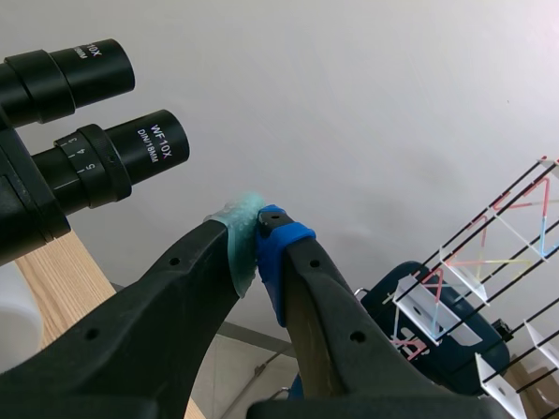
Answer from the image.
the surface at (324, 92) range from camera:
41.8 inches.
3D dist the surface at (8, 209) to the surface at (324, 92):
39.8 inches.
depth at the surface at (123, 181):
6.6 inches.
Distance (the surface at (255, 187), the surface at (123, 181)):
41.7 inches.
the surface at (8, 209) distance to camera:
5.4 inches.
